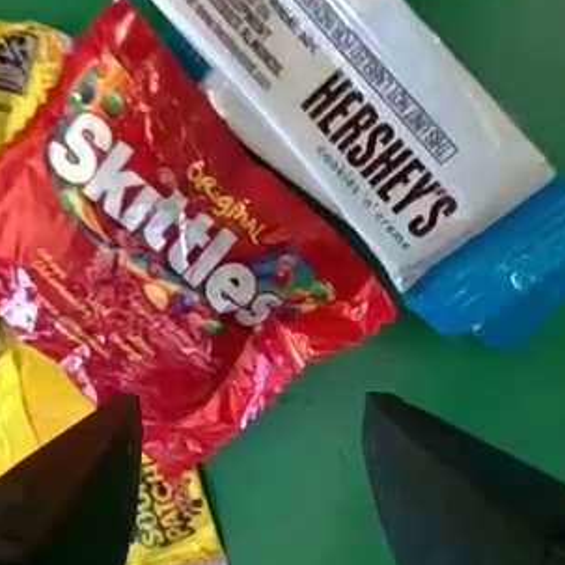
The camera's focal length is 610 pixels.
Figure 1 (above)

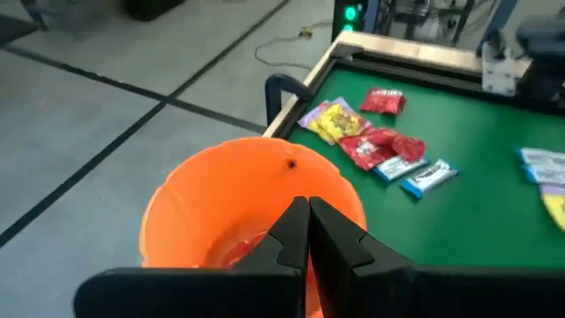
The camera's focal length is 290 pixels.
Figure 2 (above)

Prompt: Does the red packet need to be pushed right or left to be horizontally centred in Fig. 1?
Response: Right

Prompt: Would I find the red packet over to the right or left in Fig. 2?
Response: Right

